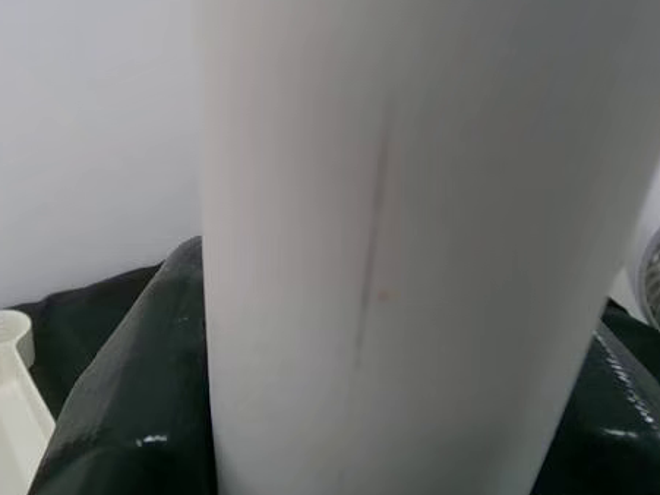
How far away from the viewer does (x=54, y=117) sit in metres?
0.495

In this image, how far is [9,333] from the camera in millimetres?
463

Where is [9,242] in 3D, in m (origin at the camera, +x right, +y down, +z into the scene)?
(-0.282, -0.004, 0.506)

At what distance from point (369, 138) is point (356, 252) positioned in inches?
0.42

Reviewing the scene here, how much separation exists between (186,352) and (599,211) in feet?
0.140

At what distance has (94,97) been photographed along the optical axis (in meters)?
0.512

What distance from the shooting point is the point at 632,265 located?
1.989ft

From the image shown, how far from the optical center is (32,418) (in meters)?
0.391

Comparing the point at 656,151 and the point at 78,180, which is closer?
the point at 656,151

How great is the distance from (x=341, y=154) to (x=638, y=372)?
0.047m

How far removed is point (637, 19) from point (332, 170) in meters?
0.026

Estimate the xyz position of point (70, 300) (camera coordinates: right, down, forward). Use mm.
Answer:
(-238, 49, 536)

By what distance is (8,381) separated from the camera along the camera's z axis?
41.9 cm

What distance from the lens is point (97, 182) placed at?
1.780 feet

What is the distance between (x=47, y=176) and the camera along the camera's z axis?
0.509 m

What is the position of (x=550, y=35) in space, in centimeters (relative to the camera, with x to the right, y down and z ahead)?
(1.7, -1.6, 4.5)

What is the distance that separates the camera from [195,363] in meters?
0.062

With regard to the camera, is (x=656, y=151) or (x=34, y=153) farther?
(x=34, y=153)

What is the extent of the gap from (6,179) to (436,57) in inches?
20.71

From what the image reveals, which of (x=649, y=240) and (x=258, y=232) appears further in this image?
(x=649, y=240)

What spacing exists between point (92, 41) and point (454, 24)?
52.3cm

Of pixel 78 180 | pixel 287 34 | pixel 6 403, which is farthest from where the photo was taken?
pixel 78 180

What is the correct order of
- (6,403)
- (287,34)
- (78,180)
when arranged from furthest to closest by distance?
(78,180) → (6,403) → (287,34)
